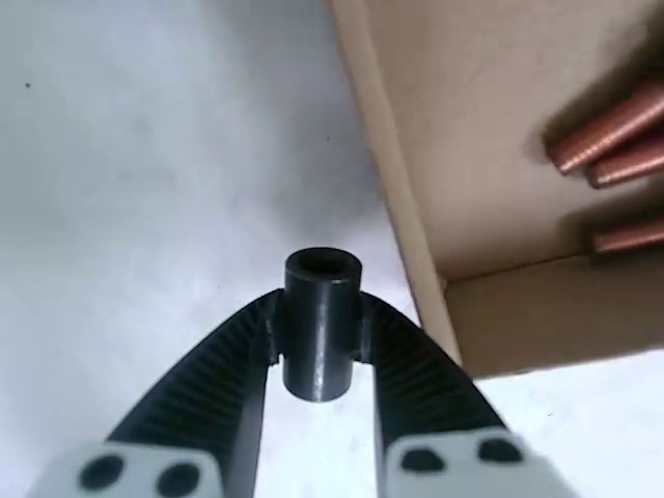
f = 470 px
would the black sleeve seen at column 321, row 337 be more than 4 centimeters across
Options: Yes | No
No
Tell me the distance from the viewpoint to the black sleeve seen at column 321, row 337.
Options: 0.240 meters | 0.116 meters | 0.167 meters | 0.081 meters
0.116 meters
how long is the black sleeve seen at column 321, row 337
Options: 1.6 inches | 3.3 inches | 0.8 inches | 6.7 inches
1.6 inches
